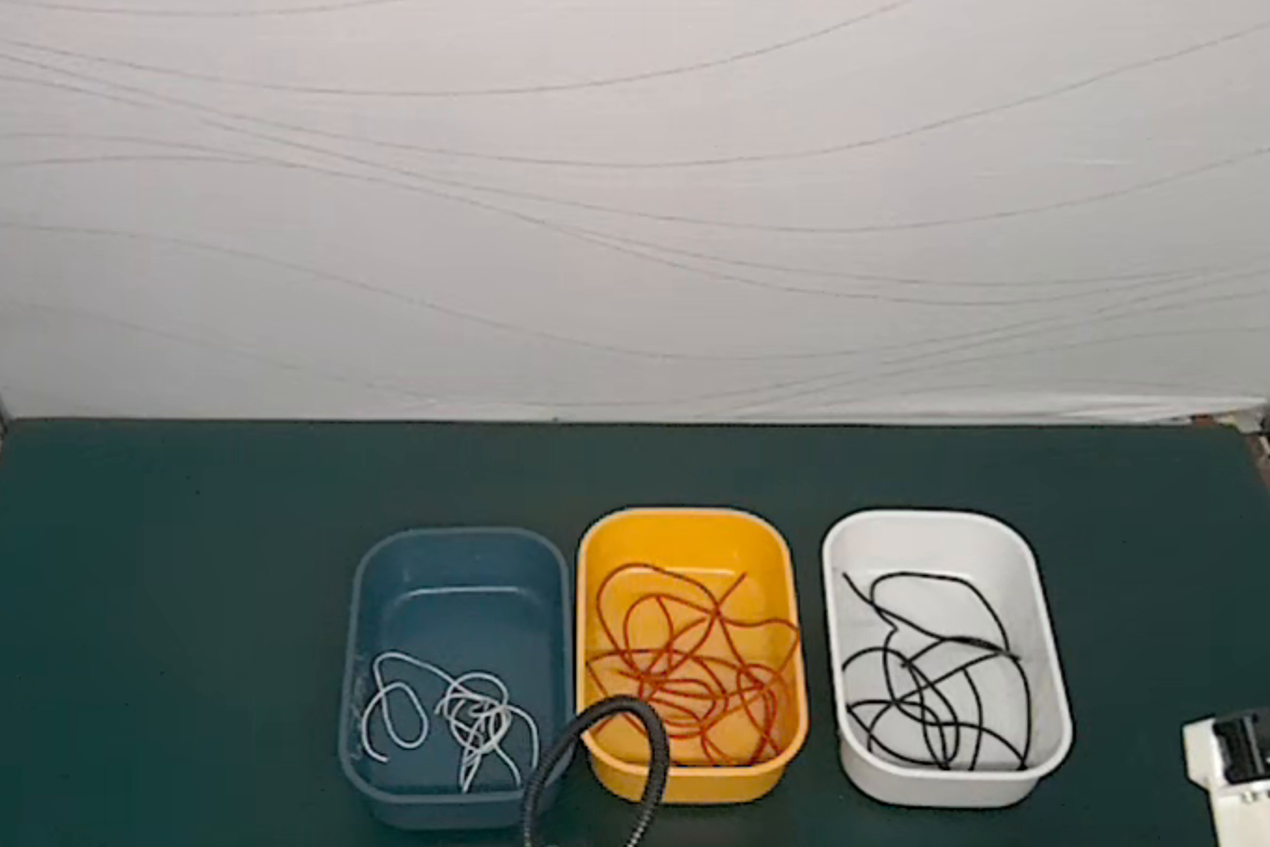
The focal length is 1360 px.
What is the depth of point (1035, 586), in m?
1.043
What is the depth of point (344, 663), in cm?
99.5
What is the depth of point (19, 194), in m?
1.087
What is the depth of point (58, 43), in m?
0.977
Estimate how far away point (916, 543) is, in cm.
108.9
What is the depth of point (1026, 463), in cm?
123.4
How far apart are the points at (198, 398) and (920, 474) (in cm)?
65.7
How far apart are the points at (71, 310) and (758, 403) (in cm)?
60.6
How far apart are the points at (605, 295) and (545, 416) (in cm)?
16.5
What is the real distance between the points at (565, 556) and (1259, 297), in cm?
64.2
